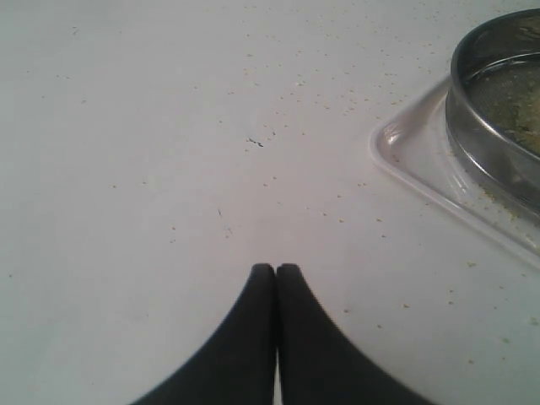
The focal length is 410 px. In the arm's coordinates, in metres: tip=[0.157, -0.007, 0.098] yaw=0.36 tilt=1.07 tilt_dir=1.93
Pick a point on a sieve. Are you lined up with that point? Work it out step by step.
Sieve: at (494, 93)
Spot straight below the gripper: (268, 395)
Offset right in the picture ~ 0.176 m
Offset up in the picture ~ 0.217 m
Picture right, in the arm's axes = (cos(yaw), sin(yaw)) = (cos(0.36), sin(0.36)) = (0.936, 0.352)
Picture up, in the arm's axes = (-sin(yaw), cos(yaw)) = (-0.352, 0.936)
Move = offset right * picture right + offset up * picture up = 0.176 * (0.936, 0.352) + 0.217 * (-0.352, 0.936) = (0.088, 0.265) m
New position = tip + move = (0.157, -0.007) + (0.088, 0.265) = (0.245, 0.258) m
Length of the move = sqrt(0.088**2 + 0.265**2) = 0.279 m
Lined up (within 0.02 m)? 0.279 >= 0.02, so no
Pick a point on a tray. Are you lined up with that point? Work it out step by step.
Tray: at (409, 147)
Spot straight below the gripper: (268, 395)
Offset right in the picture ~ 0.103 m
Offset up in the picture ~ 0.168 m
Picture right, in the arm's axes = (cos(yaw), sin(yaw)) = (cos(0.36), sin(0.36)) = (0.936, 0.352)
Picture up, in the arm's axes = (-sin(yaw), cos(yaw)) = (-0.352, 0.936)
Move = offset right * picture right + offset up * picture up = 0.103 * (0.936, 0.352) + 0.168 * (-0.352, 0.936) = (0.037, 0.194) m
New position = tip + move = (0.157, -0.007) + (0.037, 0.194) = (0.194, 0.187) m
Length of the move = sqrt(0.037**2 + 0.194**2) = 0.197 m
Lined up (within 0.02 m)? 0.197 >= 0.02, so no
